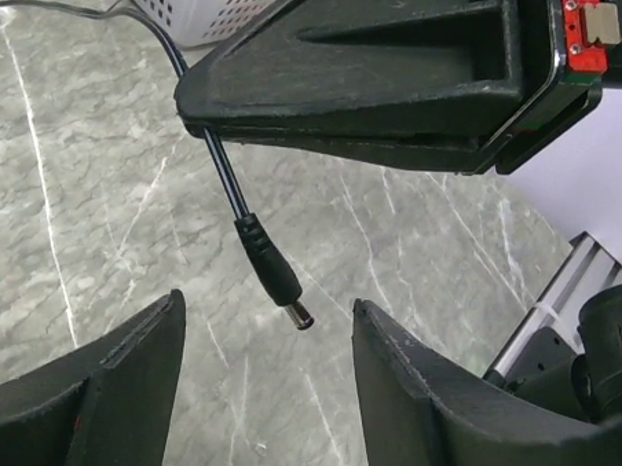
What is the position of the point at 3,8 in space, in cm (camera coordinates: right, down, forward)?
(-22.9, -16.7, 39.1)

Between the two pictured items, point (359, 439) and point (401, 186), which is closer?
point (359, 439)

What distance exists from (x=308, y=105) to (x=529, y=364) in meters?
0.36

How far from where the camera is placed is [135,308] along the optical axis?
0.991 feet

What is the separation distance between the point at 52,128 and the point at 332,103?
0.28 m

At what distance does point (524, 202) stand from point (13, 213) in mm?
487

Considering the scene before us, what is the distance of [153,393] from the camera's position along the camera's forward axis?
0.11 metres

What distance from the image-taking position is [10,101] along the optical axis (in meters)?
0.34

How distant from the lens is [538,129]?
0.14m

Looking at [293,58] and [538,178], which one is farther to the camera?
[538,178]

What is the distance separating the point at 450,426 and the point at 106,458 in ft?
0.18

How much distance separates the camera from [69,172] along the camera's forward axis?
334mm

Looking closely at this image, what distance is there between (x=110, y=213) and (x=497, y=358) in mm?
304

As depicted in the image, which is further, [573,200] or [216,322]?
[573,200]

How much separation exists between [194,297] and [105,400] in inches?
9.60

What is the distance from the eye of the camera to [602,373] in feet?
0.98

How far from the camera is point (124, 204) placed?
340mm

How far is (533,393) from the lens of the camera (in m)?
0.36

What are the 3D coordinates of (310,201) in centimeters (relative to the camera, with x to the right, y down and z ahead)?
(-0.1, -2.5, 42.4)

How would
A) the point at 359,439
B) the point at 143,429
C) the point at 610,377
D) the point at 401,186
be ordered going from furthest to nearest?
the point at 401,186
the point at 359,439
the point at 610,377
the point at 143,429

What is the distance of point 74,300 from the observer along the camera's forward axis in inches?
11.32

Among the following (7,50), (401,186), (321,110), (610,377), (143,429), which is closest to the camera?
(143,429)

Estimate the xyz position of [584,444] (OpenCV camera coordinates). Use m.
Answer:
(0.020, 0.015, 0.039)
